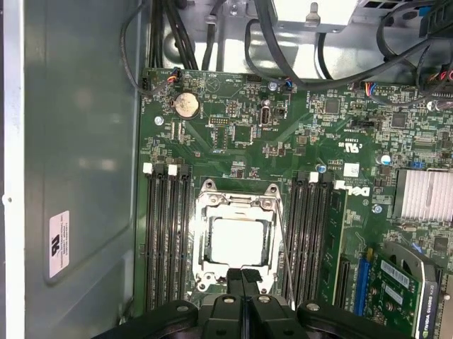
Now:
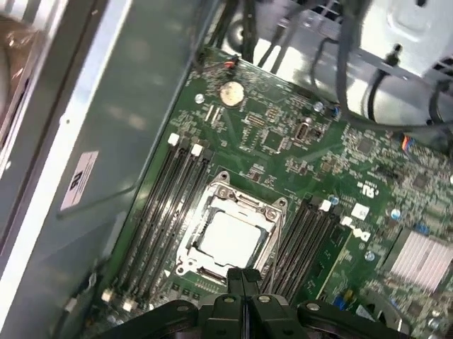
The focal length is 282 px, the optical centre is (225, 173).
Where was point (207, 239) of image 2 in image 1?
[214, 248]
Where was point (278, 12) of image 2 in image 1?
[203, 11]
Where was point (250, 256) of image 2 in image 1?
[261, 249]
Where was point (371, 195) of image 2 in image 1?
[356, 150]
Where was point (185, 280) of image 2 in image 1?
[209, 294]
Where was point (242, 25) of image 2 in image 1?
[174, 37]
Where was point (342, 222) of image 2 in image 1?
[335, 187]
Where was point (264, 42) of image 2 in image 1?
[200, 44]
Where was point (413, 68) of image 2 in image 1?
[336, 19]
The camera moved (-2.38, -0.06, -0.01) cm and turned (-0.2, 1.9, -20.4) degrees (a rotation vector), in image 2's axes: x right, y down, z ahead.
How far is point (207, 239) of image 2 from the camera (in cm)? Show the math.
Match in image 1: (214, 248)
Lens distortion: small
With the camera's turn undone = (214, 248) rotated by (0.2, -1.9, 20.4) degrees = (179, 237)
Shift in x = 179 - 207 = -28 px
Pixels from centre = 179 - 225 = -46 px
Depth = (focal length * move right - pixels from centre * move ahead) / shift = (282 * (-2.38) - (-46) * (-0.01)) / (-28) = (-671.16 - 0.46) / (-28) = -671.62 / (-28) = 24.0 cm
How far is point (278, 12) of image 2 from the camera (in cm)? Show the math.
Match in image 1: (203, 11)
Lens distortion: small
With the camera's turn undone = (203, 11) rotated by (0.2, -1.9, 20.4) degrees = (252, 11)
Shift in x = 252 - 278 = -26 px
Pixels from centre = 252 - 225 = 27 px
Depth = (focal length * move right - pixels from centre * move ahead) / shift = (282 * (-2.38) - 27 * (-0.01)) / (-26) = (-671.16 - (-0.27)) / (-26) = -670.89 / (-26) = 25.8 cm
